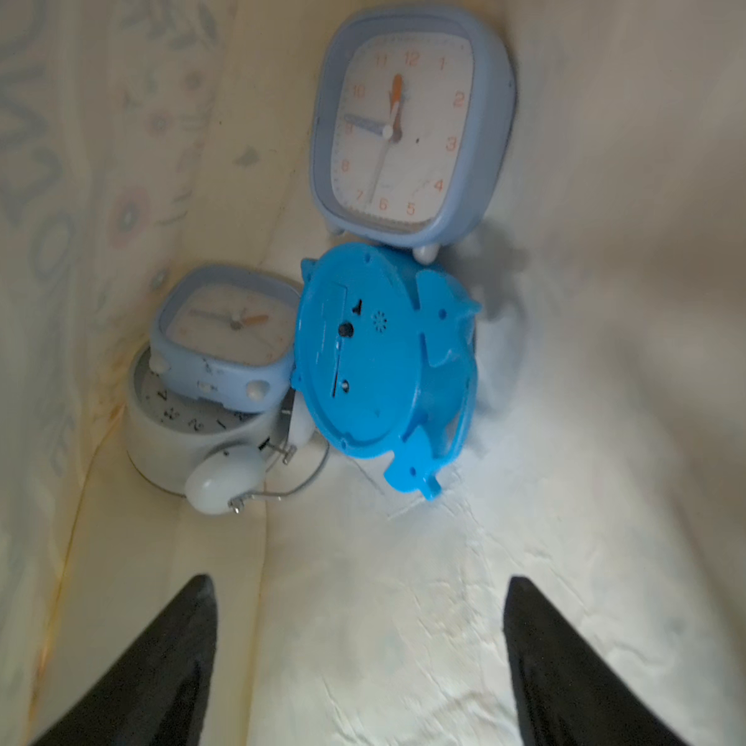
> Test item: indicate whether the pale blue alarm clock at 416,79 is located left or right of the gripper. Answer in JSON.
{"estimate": "right"}
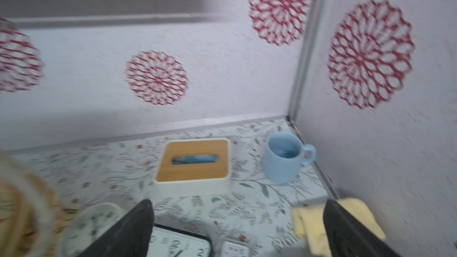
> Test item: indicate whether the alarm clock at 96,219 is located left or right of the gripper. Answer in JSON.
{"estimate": "left"}
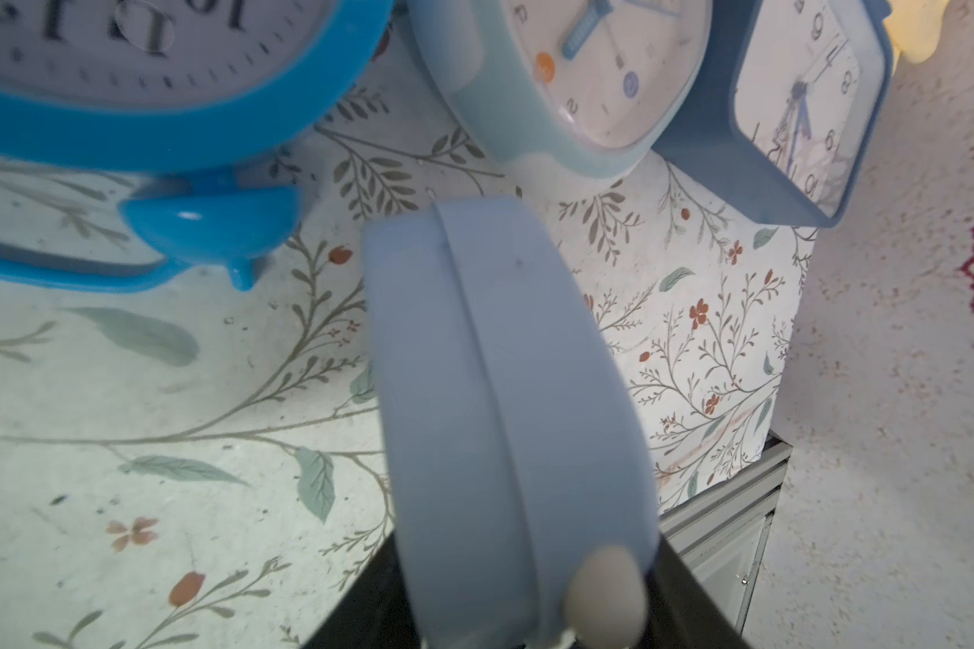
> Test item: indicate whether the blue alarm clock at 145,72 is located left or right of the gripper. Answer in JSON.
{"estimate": "left"}
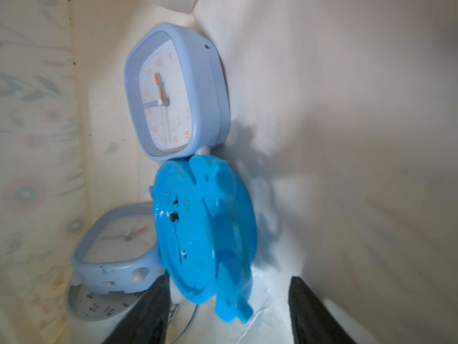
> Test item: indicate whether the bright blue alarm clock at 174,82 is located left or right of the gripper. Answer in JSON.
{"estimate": "left"}
